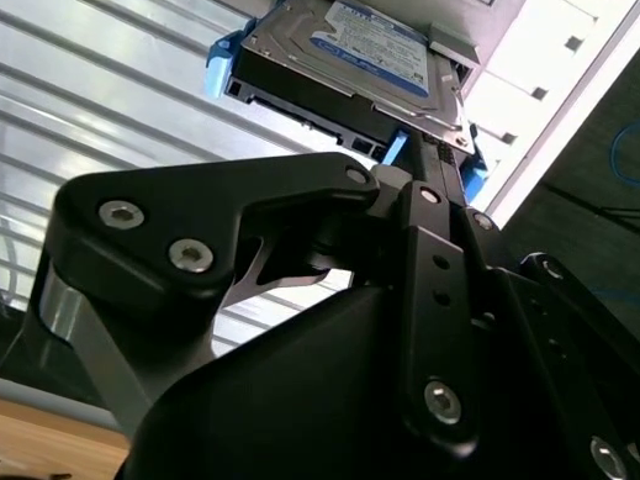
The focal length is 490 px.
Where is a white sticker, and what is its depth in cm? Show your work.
Location: (370, 41)
Edge pixels: (326, 19), (426, 68)
Apparent size = sqrt((426 - 326)^2 + (68 - 19)^2) = 111 px
Actual size ≈ 5.6 cm
Depth = focal length * actual size / apparent size = 490 * 5.6 / 111 = 24.7 cm
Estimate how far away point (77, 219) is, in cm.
7.0
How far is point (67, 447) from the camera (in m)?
0.812
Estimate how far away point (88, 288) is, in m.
0.072
